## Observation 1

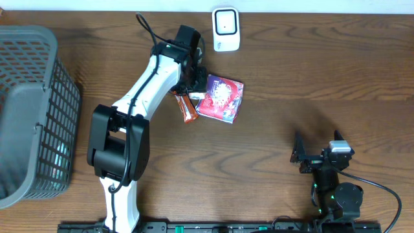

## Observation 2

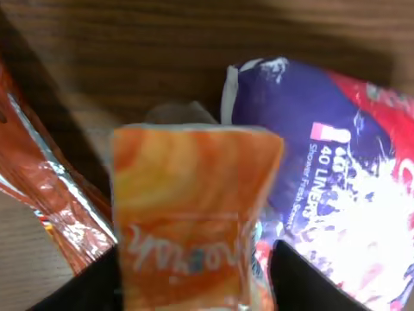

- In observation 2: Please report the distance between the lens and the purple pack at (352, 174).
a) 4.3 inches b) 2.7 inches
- a
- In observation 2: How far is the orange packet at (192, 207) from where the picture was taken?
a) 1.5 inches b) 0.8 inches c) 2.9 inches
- c
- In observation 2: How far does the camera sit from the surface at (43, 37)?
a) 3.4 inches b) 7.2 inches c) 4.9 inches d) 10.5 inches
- c
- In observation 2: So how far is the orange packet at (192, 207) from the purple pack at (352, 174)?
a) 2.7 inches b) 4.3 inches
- a
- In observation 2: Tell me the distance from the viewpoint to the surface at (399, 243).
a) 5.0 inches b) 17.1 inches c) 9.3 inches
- a
